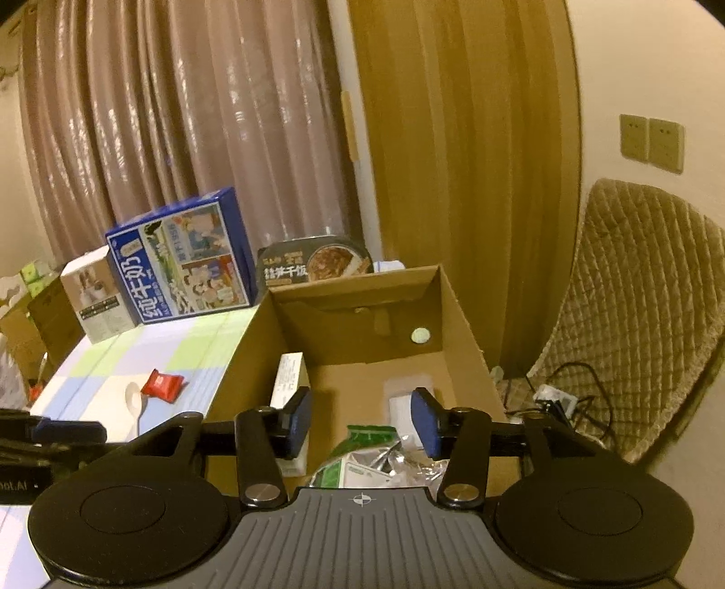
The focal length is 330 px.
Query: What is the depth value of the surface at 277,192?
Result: 1.373 m
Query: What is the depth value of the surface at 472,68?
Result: 0.506 m
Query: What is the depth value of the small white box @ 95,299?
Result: 0.560 m
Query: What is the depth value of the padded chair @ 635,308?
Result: 0.459 m
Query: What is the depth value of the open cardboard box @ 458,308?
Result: 0.302 m
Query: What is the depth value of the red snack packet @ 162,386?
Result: 0.432 m
